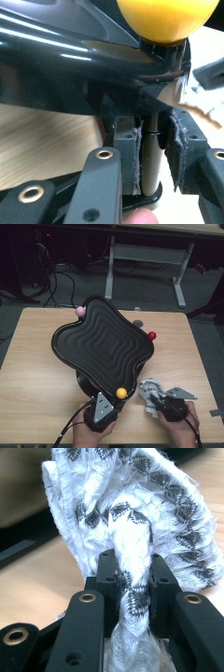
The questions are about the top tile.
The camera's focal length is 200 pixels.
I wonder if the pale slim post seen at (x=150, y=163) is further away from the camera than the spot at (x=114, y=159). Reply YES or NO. YES
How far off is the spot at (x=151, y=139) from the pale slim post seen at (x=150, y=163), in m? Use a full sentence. Measured point to point, the pale slim post seen at (x=150, y=163) and the spot at (x=151, y=139) are 0.017 m apart.
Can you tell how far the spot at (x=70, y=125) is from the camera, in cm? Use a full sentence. In camera coordinates, the spot at (x=70, y=125) has a depth of 20.5 cm.
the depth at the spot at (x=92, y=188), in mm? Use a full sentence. The distance between the lens and the spot at (x=92, y=188) is 57 mm.
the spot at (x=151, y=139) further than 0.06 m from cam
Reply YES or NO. YES
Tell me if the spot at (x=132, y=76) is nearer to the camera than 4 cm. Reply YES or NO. NO
